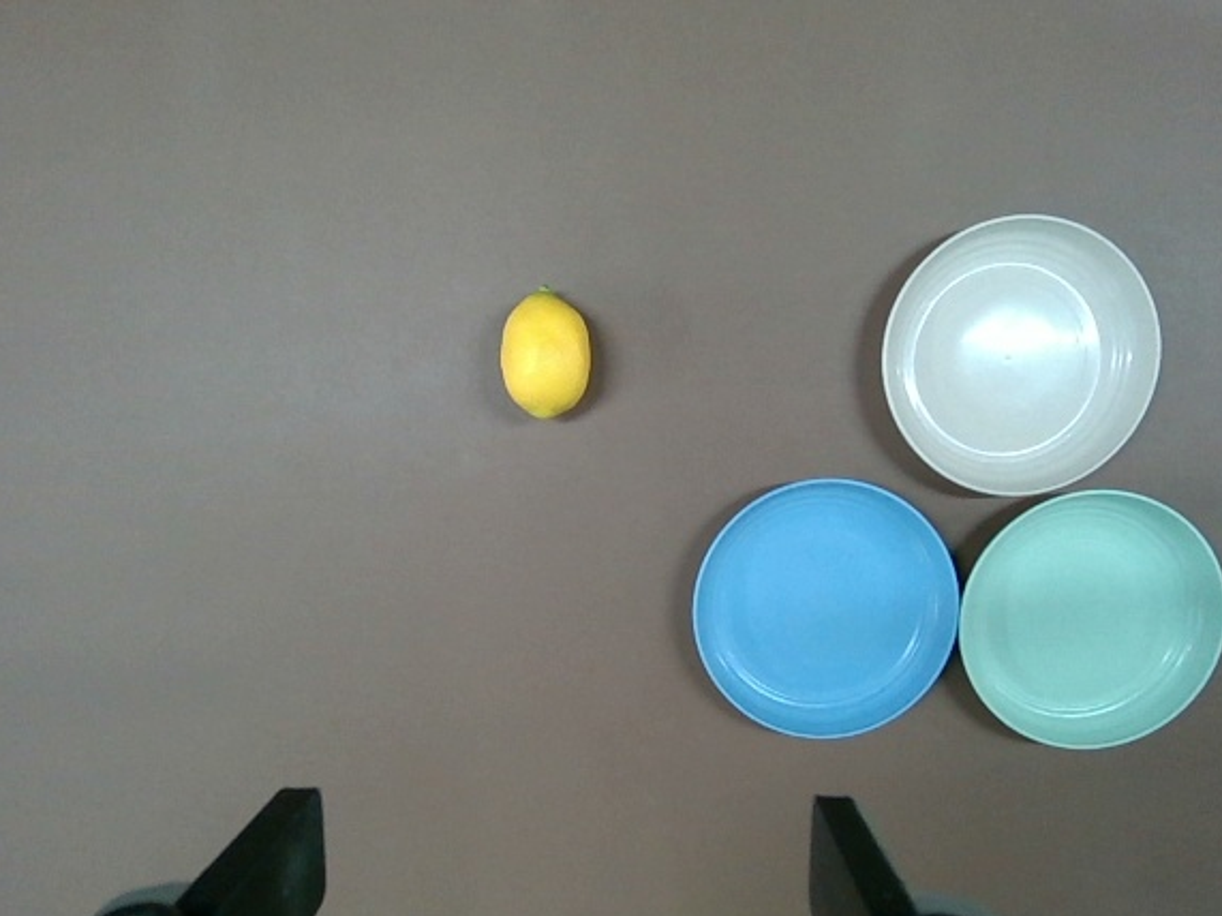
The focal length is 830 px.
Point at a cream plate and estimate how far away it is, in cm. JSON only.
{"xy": [1021, 354], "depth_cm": 60.5}
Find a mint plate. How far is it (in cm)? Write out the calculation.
Pixel: (1094, 619)
Opposite edges: (1093, 491), (1093, 747)
Apparent size = 747 - 491 = 256 px
Actual size: about 19.8 cm
Depth = focal length * actual size / apparent size = 830 * 19.8 / 256 = 64.2 cm
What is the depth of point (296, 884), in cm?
13.7
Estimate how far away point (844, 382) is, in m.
0.620
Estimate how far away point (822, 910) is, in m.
0.142
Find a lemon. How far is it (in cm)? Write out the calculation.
Pixel: (548, 358)
Opposite edges: (545, 287), (545, 418)
Apparent size = 418 - 287 = 131 px
Actual size: about 9.2 cm
Depth = focal length * actual size / apparent size = 830 * 9.2 / 131 = 58.3 cm
